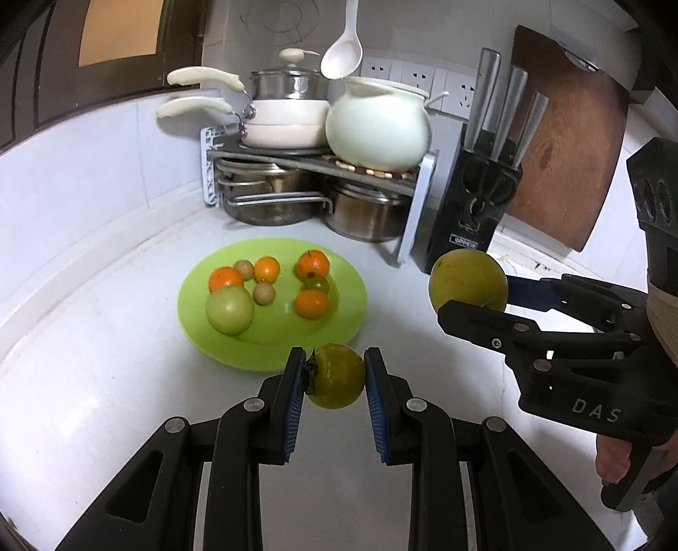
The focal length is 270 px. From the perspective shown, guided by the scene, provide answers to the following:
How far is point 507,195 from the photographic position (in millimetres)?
273

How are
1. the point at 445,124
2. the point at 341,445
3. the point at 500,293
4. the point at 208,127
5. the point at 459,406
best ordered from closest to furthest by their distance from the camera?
the point at 500,293
the point at 341,445
the point at 459,406
the point at 208,127
the point at 445,124

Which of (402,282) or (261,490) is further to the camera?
(402,282)

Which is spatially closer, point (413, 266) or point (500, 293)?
point (500, 293)

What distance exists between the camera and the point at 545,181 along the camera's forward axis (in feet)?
1.19

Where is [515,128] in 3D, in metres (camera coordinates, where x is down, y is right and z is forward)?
(-0.176, 0.209, 0.230)

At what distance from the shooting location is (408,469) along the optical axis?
0.563 feet

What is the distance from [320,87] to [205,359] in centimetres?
43.8

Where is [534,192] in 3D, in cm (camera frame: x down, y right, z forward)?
(-15.9, 36.7, 38.4)

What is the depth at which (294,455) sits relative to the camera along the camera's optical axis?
174 millimetres

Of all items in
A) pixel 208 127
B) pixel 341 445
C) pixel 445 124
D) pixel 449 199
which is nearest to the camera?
pixel 341 445

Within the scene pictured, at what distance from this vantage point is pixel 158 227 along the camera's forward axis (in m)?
0.40

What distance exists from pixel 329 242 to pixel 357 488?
1.161ft

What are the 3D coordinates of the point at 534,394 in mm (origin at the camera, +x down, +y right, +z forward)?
(41, 69, 68)

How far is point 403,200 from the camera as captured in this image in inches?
15.71

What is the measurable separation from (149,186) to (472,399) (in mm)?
566

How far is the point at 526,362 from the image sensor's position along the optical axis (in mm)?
80

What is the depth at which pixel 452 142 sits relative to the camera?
1.447 feet

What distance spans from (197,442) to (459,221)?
0.38m

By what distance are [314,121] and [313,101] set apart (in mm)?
38

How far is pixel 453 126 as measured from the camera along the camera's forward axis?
0.42 metres

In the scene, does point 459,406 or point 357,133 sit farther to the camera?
point 357,133

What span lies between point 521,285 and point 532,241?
0.44 meters
